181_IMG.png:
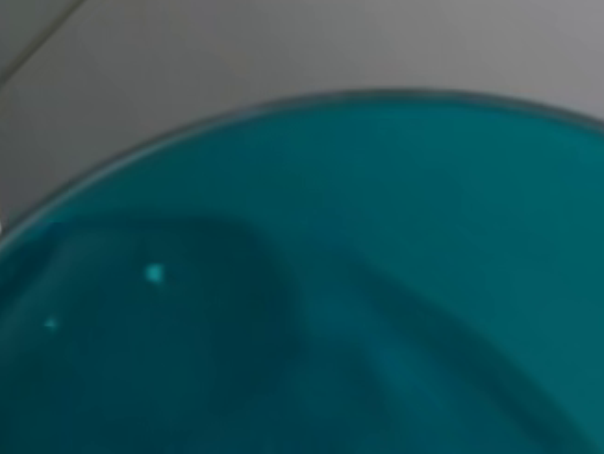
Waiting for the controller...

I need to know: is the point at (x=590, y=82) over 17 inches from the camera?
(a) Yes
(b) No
b
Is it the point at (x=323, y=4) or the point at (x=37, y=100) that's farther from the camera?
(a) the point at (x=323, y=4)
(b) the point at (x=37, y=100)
b
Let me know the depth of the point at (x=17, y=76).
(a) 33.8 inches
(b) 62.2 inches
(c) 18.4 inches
c
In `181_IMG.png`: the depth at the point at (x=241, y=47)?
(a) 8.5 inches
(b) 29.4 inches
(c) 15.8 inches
c
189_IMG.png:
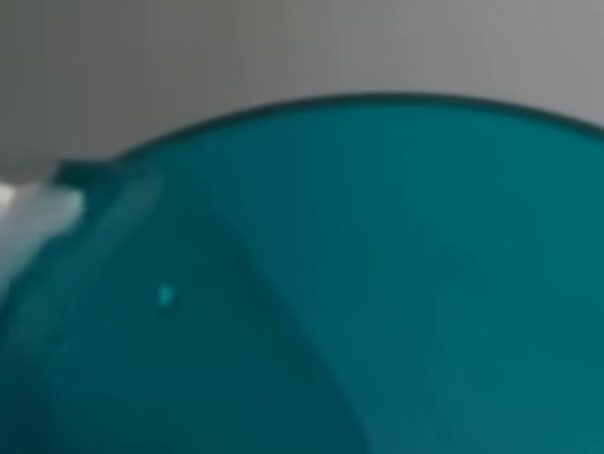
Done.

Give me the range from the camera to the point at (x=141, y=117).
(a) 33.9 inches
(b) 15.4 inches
b
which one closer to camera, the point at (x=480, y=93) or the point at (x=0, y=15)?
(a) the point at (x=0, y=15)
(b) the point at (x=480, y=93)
b
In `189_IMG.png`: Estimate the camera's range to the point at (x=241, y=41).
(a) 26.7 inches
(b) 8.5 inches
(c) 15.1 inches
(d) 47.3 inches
c
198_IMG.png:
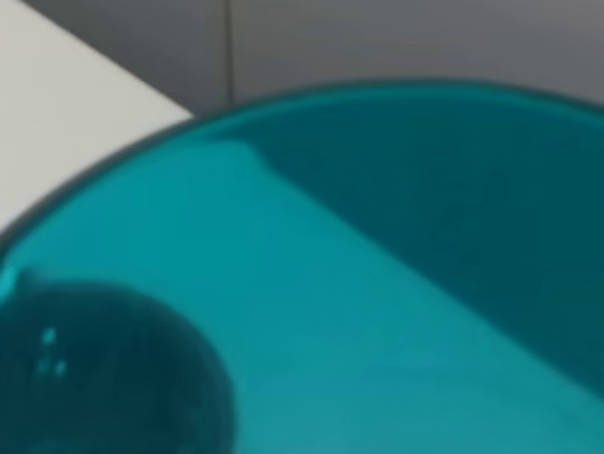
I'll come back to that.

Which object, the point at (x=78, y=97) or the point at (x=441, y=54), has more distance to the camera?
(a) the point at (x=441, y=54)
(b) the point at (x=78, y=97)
a
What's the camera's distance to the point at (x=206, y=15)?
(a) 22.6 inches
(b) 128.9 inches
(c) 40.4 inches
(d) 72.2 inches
a
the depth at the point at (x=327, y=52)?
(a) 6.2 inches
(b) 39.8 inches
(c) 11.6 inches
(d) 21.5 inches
d
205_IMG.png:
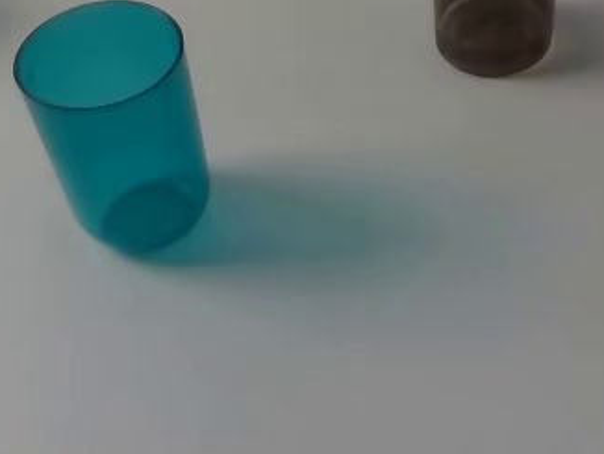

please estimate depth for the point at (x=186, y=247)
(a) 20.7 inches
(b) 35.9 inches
a
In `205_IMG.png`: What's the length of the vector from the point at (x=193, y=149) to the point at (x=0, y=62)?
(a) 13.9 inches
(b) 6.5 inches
b
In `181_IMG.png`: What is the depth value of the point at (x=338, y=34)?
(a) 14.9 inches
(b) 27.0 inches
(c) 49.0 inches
a
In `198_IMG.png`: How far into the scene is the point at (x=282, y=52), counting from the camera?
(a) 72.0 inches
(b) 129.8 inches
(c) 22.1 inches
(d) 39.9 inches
c
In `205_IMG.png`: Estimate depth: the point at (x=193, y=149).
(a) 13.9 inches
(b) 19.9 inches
b
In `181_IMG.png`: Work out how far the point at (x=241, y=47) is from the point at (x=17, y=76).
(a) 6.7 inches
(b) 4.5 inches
b
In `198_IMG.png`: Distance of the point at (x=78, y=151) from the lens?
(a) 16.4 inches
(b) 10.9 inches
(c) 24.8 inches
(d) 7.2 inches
a
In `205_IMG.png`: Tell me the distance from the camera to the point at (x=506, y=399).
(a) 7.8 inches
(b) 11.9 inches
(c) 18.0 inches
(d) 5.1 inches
c
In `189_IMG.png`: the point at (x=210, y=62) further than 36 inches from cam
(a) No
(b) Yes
a
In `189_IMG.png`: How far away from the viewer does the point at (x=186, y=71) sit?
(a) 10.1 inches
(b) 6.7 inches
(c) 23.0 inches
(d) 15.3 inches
d
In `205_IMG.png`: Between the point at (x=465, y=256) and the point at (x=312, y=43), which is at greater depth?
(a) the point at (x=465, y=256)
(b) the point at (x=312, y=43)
b
